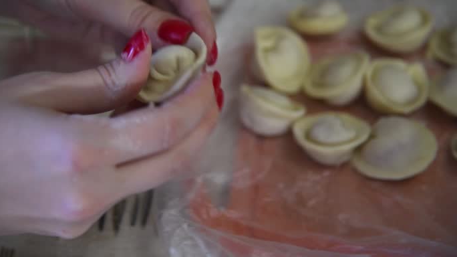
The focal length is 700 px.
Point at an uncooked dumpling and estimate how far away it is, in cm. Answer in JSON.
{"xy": [396, 150], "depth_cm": 34.8}
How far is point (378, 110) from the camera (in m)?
0.387
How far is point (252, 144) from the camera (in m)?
0.372
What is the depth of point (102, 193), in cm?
25.5
